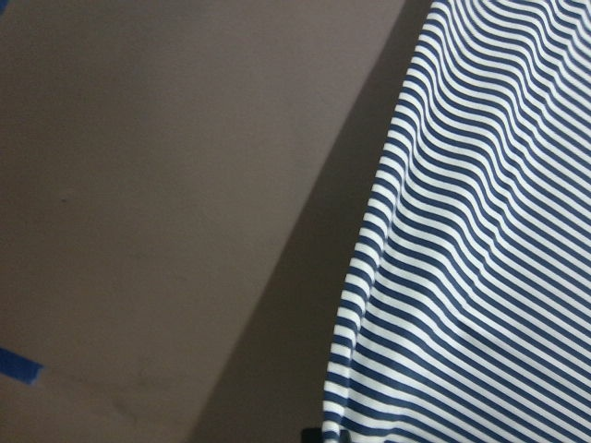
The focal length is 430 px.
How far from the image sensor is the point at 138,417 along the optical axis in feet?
0.634

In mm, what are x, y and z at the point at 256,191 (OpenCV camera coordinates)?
(-19, -16, 205)

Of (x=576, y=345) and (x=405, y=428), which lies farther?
(x=576, y=345)

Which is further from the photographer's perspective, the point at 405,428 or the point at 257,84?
the point at 257,84

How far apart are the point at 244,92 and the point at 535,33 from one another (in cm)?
15.6

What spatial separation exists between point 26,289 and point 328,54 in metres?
0.178

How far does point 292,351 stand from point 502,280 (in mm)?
107

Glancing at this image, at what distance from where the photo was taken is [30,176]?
19.4 centimetres

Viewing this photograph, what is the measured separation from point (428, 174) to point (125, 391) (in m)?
0.171

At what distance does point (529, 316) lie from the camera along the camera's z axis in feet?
0.681

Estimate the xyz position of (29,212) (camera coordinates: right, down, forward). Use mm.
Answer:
(-120, -5, 193)

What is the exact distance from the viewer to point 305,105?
0.210 meters

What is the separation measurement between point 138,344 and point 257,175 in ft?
0.310

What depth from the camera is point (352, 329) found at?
17.1cm

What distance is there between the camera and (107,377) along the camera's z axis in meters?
0.193

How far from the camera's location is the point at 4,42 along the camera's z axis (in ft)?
0.643

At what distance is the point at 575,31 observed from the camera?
228 mm

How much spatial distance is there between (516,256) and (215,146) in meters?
0.156

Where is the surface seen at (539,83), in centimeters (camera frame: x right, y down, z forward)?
(12.7, -7.3, 22.3)

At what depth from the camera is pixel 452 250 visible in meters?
0.194
